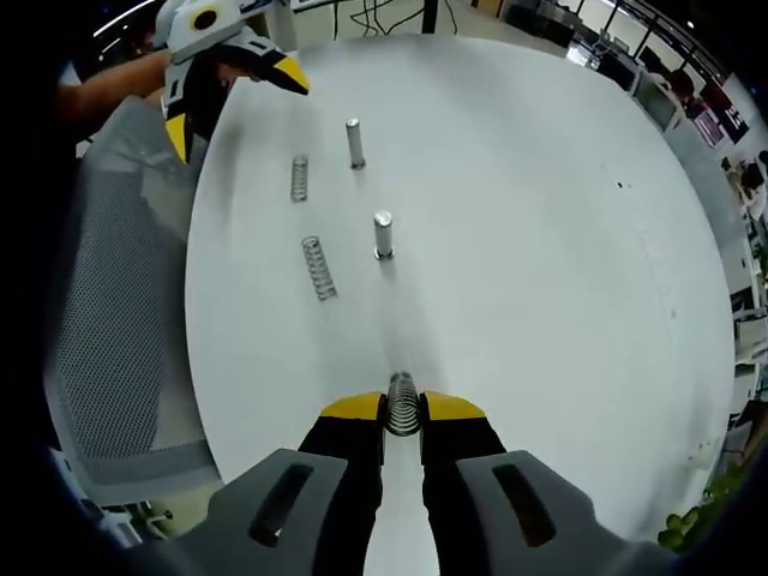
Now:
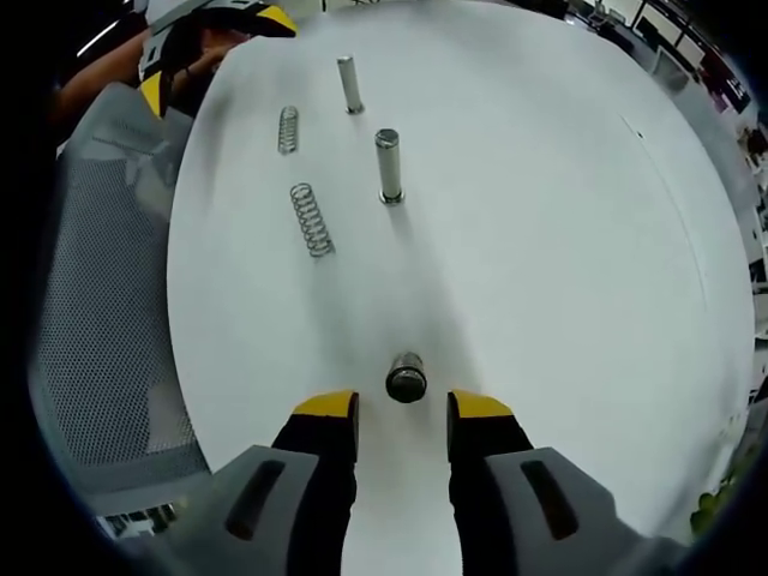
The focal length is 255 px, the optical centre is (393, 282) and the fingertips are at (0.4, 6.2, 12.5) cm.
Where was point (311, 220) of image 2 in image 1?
[318, 267]
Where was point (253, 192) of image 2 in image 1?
[268, 234]
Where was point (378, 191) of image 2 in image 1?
[373, 248]
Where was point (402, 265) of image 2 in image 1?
[392, 310]
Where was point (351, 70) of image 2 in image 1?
[356, 134]
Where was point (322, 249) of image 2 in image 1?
[327, 293]
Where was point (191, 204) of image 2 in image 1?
[208, 232]
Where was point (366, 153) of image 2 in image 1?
[365, 209]
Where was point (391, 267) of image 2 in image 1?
[383, 311]
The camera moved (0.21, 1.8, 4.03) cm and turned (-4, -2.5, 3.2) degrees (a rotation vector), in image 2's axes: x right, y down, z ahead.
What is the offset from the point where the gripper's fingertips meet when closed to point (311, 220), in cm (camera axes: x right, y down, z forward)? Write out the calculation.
Match in image 1: (318, 267)
Lens distortion: too large to triangulate
Estimated depth ≈ 15.9 cm
Right of the camera ≈ -5.5 cm
Down from the camera ≈ -4.1 cm
Offset = (right, down, depth) - fingertips = (-5.5, -4.1, 15.9) - (0.4, 6.2, 12.5) = (-5.9, -10.3, 3.4) cm
Would closing now pinch that exact spot? no
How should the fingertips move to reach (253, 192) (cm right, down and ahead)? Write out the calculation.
Match in image 1: (268, 234)
Lens distortion: too large to triangulate
Estimated depth ≈ 17.0 cm
Right of the camera ≈ -11.1 cm
Down from the camera ≈ -7.1 cm
Offset = (right, down, depth) - fingertips = (-11.1, -7.1, 17.0) - (0.4, 6.2, 12.5) = (-11.5, -13.3, 4.5) cm
Would closing now pinch that exact spot? no
